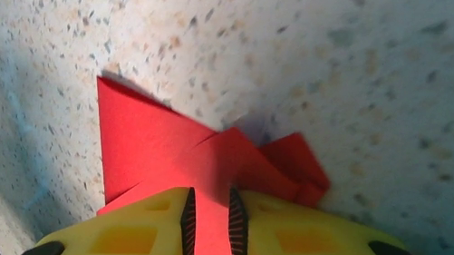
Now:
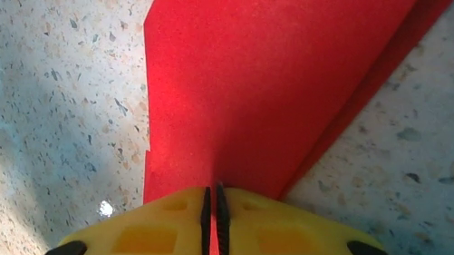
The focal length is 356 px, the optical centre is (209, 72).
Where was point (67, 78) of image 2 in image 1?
[61, 134]
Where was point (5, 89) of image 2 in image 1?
[14, 133]
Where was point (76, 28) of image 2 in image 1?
[63, 96]
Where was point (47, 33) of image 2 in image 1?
[41, 95]
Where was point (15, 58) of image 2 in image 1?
[19, 110]
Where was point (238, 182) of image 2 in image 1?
on the gripper
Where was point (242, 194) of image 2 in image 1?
on the gripper
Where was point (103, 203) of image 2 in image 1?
hidden
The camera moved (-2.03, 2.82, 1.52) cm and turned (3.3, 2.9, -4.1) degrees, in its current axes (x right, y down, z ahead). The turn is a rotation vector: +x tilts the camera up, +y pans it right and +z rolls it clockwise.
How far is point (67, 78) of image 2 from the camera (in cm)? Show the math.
In image 1: (61, 134)
Lens distortion: small
Corrected for the turn = (61, 134) rotated by (-3.3, -2.9, 4.1) degrees = (33, 145)
Shift in y = 145 - 78 = 67 px
Pixels from centre = 145 - 72 = 73 px
Depth = (focal length * move down - pixels from centre * move ahead) / shift = (356 * 2.82 - 73 * 1.52) / 67 = (1003.92 - 110.96) / 67 = 892.96 / 67 = 13.3 cm
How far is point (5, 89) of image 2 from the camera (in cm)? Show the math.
In image 1: (14, 133)
Lens distortion: small
Corrected for the turn = (14, 133) rotated by (-3.3, -2.9, 4.1) degrees = (-17, 141)
Shift in y = 141 - 89 = 52 px
Pixels from centre = 141 - 72 = 69 px
Depth = (focal length * move down - pixels from centre * move ahead) / shift = (356 * 2.82 - 69 * 1.52) / 52 = (1003.92 - 104.88) / 52 = 899.04 / 52 = 17.3 cm
